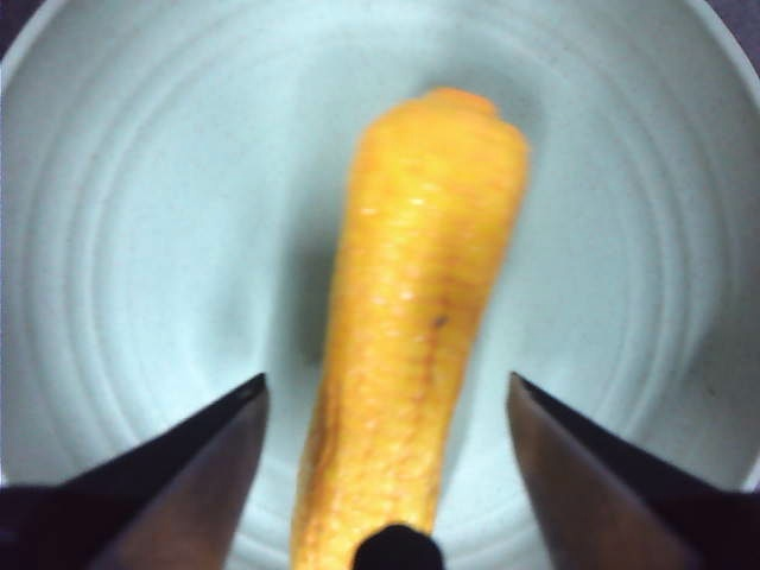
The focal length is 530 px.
Quick one: gripper-relative move to the plate at (181, 135), all three components?
55 mm left, then 57 mm up, then 32 mm forward

How much should the claw move across and up or down to aim at the yellow-orange corn at (436, 183)?
10 mm right, then 52 mm up

distance from camera to the yellow-orange corn at (436, 183)?
111 mm

